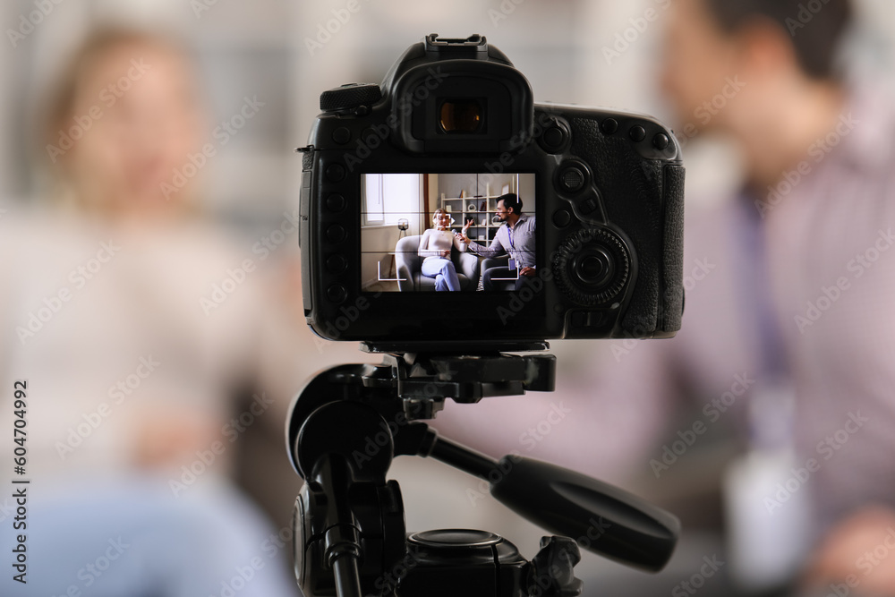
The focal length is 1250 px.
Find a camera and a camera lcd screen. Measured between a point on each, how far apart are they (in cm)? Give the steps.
Camera: at (487, 211), depth ~ 49.6 cm
Camera lcd screen: at (447, 232), depth ~ 49.9 cm
Gap in the image plane ~ 1.8 cm
Depth gap = 49.9 - 49.6 = 0.3 cm
Distance = sqrt(gap in the image plane**2 + depth gap**2) = sqrt(1.8**2 + 0.3**2) = 1.8 cm
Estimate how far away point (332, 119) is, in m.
0.490
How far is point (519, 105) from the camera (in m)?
0.486
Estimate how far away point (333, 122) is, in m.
0.489
